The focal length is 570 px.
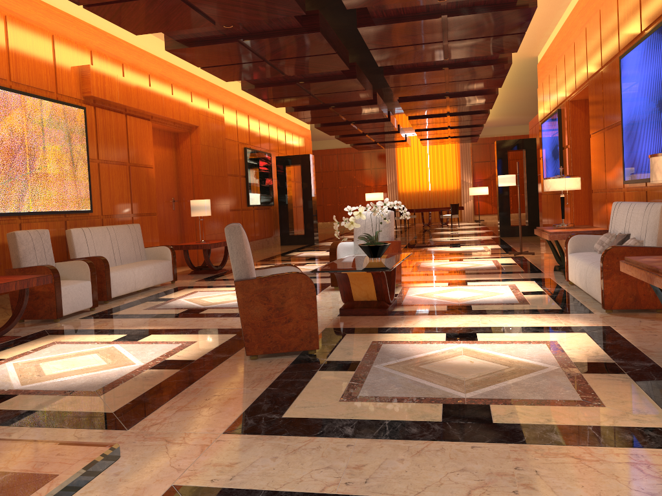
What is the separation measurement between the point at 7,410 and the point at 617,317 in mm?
4521

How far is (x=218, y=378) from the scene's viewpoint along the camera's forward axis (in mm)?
3656

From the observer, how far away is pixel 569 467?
223 centimetres

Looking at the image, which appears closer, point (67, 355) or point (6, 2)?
point (67, 355)

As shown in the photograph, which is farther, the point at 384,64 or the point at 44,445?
the point at 384,64

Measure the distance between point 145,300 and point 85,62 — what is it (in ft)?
11.5

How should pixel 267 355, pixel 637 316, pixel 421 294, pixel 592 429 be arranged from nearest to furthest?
pixel 592 429 → pixel 267 355 → pixel 637 316 → pixel 421 294

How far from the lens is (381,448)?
97.8 inches

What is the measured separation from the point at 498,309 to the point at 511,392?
2405 millimetres

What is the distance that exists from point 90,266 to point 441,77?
691 centimetres

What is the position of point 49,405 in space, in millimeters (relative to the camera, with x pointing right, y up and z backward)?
(-1613, -1037, -3282)

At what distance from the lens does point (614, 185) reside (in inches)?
282

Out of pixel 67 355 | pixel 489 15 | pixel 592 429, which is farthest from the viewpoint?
pixel 489 15

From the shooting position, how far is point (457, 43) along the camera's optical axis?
8198 mm

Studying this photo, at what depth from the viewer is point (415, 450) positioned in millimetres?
2447

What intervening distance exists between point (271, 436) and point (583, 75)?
7.80 meters

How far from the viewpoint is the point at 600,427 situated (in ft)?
8.47

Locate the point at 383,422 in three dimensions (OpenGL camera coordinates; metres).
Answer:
(0.25, -0.96, -2.77)

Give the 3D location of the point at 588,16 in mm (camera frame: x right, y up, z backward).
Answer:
(3676, 2980, -8174)

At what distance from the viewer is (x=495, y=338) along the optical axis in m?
4.30

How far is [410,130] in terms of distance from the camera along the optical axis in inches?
994

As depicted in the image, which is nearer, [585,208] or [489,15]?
[489,15]

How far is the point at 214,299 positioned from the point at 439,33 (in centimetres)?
456
